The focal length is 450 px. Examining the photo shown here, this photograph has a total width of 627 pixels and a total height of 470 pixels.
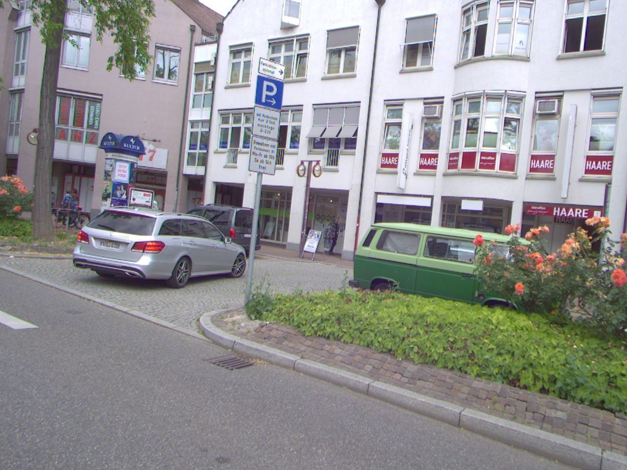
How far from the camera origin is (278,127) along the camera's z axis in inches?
264

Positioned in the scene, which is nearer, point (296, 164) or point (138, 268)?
point (138, 268)

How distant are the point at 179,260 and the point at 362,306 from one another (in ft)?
14.5

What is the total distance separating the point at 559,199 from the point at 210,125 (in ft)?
60.5

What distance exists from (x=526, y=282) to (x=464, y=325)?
4.41 feet

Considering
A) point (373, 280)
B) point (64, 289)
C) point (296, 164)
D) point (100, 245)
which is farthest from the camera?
point (296, 164)

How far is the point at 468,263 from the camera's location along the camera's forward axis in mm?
8512

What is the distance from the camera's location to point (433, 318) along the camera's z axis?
5.59m

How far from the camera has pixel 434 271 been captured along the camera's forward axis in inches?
351

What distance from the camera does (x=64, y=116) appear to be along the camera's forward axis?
2864cm

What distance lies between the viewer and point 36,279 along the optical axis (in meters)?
8.79

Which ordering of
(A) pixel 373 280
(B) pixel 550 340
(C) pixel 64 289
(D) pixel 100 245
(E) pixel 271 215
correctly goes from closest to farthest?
(B) pixel 550 340
(C) pixel 64 289
(D) pixel 100 245
(A) pixel 373 280
(E) pixel 271 215

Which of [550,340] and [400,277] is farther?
[400,277]

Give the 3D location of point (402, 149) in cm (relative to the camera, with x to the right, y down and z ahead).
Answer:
(369, -337, 1815)

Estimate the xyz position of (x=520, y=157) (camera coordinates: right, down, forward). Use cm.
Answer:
(761, -275, 1580)

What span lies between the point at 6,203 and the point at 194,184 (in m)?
17.9

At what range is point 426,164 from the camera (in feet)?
59.9

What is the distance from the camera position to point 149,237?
341 inches

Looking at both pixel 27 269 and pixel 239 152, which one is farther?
pixel 239 152

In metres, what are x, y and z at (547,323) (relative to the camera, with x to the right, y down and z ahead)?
(3.07, 1.12, 5.60)

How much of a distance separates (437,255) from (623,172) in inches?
331

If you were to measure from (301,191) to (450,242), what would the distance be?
13.5m

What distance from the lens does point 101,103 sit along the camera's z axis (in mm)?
28443
